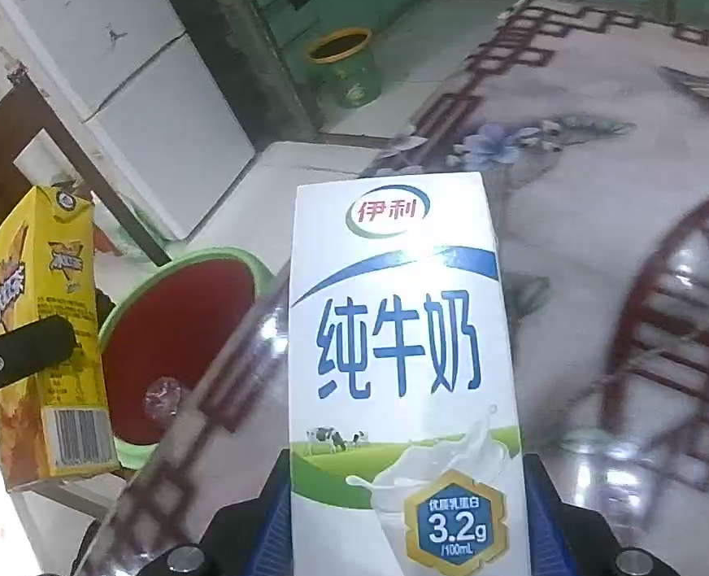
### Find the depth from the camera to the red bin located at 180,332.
Roughly 60.1cm.

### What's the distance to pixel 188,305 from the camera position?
Close to 59.0cm.

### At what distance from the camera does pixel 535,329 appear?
Depth: 27.4cm.

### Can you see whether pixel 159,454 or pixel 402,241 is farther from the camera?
Pixel 159,454 sits farther back.

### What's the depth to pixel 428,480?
The depth is 10.0cm.

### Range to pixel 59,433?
It's 16.4cm away.

